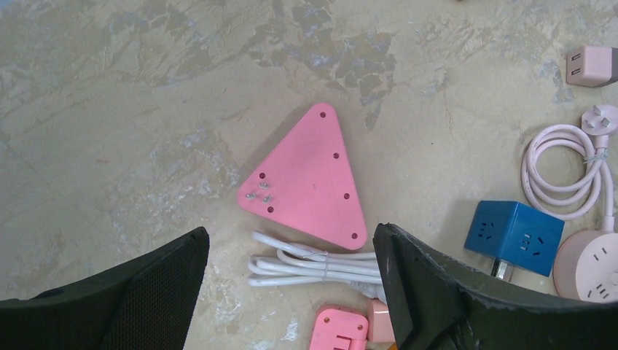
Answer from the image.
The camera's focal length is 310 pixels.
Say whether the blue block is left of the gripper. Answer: Nope
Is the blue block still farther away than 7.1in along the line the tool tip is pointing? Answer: Nope
